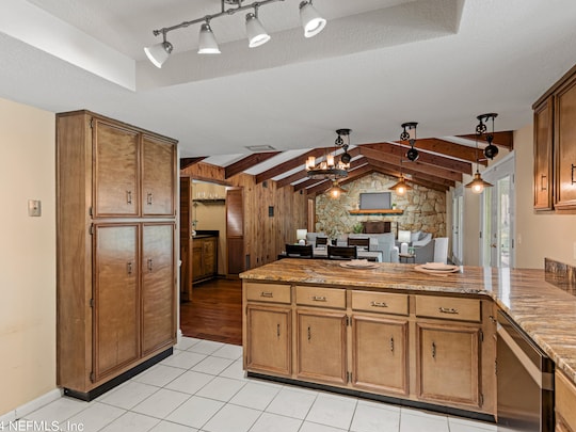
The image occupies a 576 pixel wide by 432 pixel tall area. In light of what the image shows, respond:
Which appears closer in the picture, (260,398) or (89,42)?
(89,42)

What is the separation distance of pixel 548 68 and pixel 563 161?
533 mm

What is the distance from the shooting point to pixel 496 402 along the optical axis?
1973 mm

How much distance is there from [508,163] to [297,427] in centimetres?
338

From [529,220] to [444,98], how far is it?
1580 millimetres

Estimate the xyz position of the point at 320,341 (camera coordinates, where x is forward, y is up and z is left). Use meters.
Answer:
(2.54, -0.98, -0.26)

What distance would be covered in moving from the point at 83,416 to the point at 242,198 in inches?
211

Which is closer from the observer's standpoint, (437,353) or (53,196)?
(437,353)

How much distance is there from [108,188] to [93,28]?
127 centimetres

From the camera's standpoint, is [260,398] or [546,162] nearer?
[546,162]

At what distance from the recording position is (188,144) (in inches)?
148

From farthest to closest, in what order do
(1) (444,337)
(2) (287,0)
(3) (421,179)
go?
1. (3) (421,179)
2. (1) (444,337)
3. (2) (287,0)

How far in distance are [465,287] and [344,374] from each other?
1110 mm

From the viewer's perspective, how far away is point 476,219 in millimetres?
5888

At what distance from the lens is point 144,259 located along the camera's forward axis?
307cm

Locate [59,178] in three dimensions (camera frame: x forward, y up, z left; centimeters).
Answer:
(264, 28, 175)

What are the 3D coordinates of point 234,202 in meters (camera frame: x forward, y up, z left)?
(7.46, 0.31, 1.19)

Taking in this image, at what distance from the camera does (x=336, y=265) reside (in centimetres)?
309

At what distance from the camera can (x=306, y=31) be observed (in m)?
1.25

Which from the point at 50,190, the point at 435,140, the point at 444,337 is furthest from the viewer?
the point at 435,140

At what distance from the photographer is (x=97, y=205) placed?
103 inches

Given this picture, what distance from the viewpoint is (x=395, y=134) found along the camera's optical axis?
318 cm

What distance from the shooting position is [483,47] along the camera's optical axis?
4.83 feet
